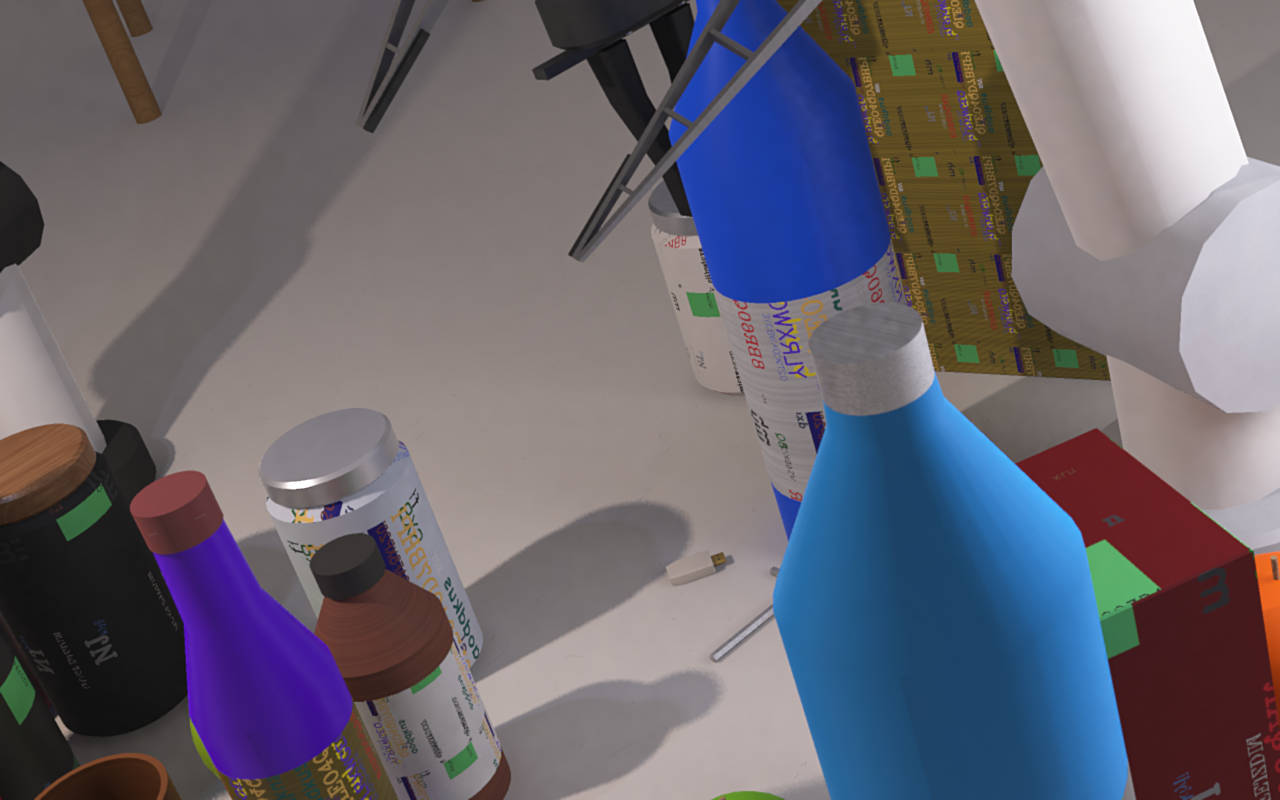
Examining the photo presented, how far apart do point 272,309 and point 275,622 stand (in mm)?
738

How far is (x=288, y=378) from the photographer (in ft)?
4.28

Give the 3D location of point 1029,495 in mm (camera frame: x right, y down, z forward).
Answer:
(105, 26, 496)

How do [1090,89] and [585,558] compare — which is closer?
[1090,89]

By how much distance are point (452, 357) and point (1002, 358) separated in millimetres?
400

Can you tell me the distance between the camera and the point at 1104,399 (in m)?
0.99

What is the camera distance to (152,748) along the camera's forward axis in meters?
0.96

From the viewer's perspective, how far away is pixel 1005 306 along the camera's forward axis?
3.324ft

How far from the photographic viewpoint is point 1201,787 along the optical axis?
2.018 ft

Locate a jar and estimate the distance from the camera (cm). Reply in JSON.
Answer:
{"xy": [85, 587], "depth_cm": 93.4}

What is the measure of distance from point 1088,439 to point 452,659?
0.31m

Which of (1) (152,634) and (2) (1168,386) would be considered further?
(1) (152,634)

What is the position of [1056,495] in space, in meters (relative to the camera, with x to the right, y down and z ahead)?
(0.143, 0.033, 0.633)

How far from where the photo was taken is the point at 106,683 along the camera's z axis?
958 mm

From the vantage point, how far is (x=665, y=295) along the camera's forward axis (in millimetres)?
1249

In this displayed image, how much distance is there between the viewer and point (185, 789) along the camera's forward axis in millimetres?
923

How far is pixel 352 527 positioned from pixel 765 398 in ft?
0.68
